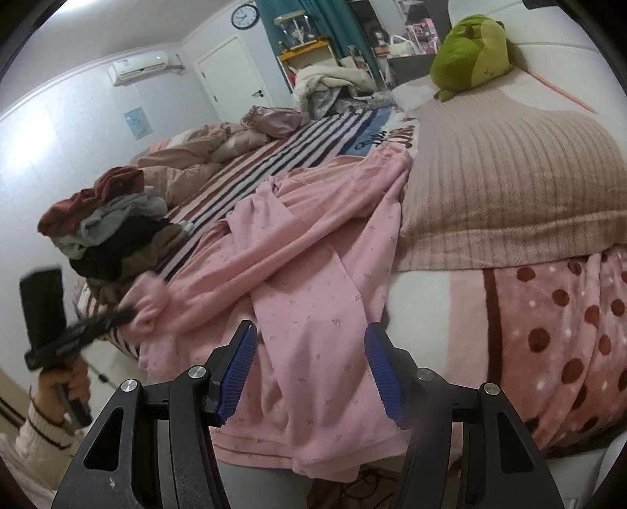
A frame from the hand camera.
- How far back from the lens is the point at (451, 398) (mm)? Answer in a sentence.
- Along the camera's viewing axis, the point at (451, 398) is 62 mm out.
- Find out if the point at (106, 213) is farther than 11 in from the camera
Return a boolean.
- True
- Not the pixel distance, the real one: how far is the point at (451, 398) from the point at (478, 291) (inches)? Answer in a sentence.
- The direct distance between the point at (451, 398) and the point at (478, 291) works out to 5.0 in.
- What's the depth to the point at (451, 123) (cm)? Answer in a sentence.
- Seen from the camera, the point at (451, 123) lies at a depth of 28.7 cm.
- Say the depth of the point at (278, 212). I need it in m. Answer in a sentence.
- The point at (278, 212) sits 0.370 m from the camera.
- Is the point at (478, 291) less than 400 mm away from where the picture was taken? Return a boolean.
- True
